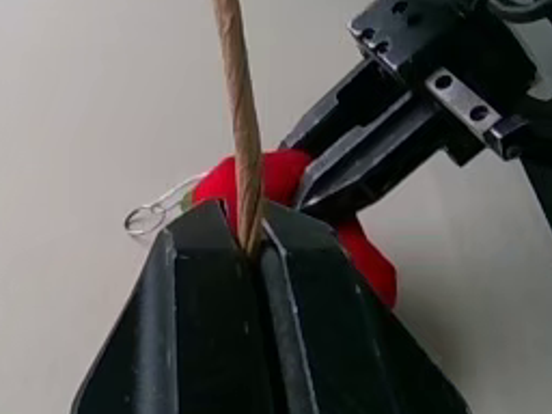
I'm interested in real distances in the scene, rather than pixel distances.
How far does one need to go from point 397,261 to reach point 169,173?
0.335ft

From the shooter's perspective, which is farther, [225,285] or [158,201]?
[158,201]

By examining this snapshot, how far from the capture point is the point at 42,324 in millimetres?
282

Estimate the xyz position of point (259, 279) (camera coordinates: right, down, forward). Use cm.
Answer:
(-0.2, 0.7, 7.9)

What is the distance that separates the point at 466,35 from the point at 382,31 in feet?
0.098

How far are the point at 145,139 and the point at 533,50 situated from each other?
0.586ft

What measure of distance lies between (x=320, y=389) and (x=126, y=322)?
0.018 m

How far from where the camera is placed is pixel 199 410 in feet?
0.204

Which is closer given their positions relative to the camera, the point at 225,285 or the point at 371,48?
the point at 225,285

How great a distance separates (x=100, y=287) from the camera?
301 mm

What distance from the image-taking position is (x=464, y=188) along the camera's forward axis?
16.09 inches

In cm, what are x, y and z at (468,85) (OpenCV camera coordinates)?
(6.1, -3.9, 28.2)

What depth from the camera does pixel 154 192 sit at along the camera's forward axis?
35.2 cm

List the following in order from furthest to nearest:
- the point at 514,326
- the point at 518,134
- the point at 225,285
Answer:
the point at 514,326 → the point at 518,134 → the point at 225,285

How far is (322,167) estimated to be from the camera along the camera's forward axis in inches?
12.01

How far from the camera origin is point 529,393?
0.309 m

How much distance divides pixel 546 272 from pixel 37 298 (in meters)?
0.207

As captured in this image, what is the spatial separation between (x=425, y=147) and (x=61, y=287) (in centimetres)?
13.4

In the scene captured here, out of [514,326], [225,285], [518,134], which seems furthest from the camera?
[514,326]

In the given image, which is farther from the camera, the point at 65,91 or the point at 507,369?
the point at 65,91

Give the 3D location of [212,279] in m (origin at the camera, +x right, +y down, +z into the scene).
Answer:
(-0.006, 0.006, 0.075)

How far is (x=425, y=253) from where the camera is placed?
0.358 m

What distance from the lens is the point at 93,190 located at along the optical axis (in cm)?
34.5
